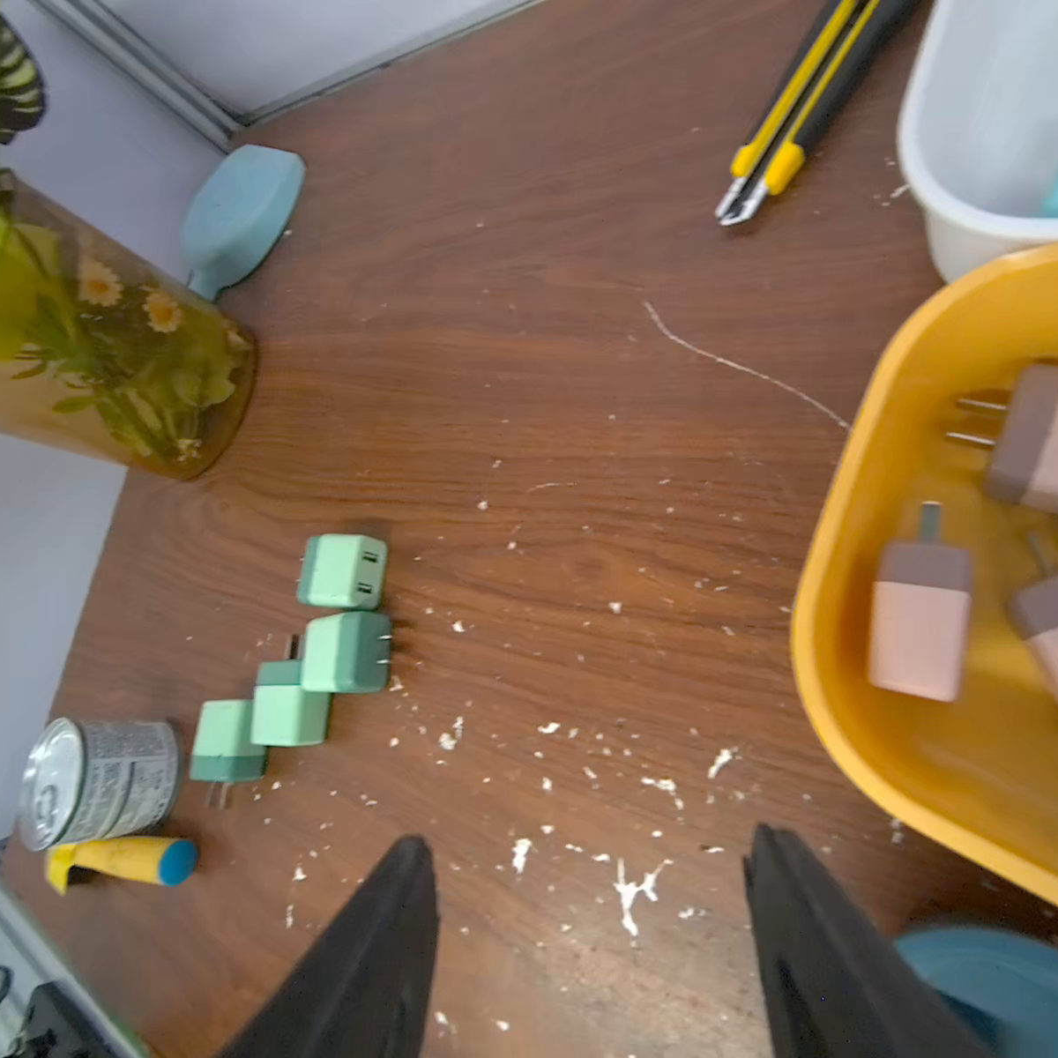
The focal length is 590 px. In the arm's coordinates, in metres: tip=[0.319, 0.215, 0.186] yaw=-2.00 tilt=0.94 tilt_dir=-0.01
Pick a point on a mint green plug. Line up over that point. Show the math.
Mint green plug: at (290, 711)
Spot straight below the gripper: (788, 819)
Gap right in the picture ≈ -0.278 m
Gap up in the picture ≈ 0.049 m
Picture right, in the arm's axes = (cos(yaw), sin(yaw)) = (cos(-2.00), sin(-2.00)) = (-0.416, -0.909)
Picture up, in the arm's axes = (-sin(yaw), cos(yaw)) = (0.909, -0.416)
Move = gap right × picture right + gap up × picture up = -0.278 × (-0.416, -0.909) + 0.049 × (0.909, -0.416) = (0.160, 0.232) m
Goal = tip + move = (0.319, 0.215) + (0.160, 0.232) = (0.479, 0.447) m
Length of the move = √(0.160² + 0.232²) = 0.282 m
Lined up before the move (within 0.02 m)? 0.282 ≥ 0.02, so no
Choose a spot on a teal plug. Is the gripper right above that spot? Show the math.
Teal plug: at (343, 570)
Spot straight below the gripper: (788, 819)
Gap right in the picture ≈ -0.244 m
Gap up in the picture ≈ 0.125 m
Picture right, in the arm's axes = (cos(yaw), sin(yaw)) = (cos(-2.00), sin(-2.00)) = (-0.416, -0.909)
Picture up, in the arm's axes = (-sin(yaw), cos(yaw)) = (0.909, -0.416)
Move = gap right × picture right + gap up × picture up = -0.244 × (-0.416, -0.909) + 0.125 × (0.909, -0.416) = (0.215, 0.170) m
Goal = tip + move = (0.319, 0.215) + (0.215, 0.170) = (0.534, 0.385) m
Length of the move = √(0.215² + 0.170²) = 0.274 m
Lined up (within 0.02 m)? 0.274 ≥ 0.02, so no
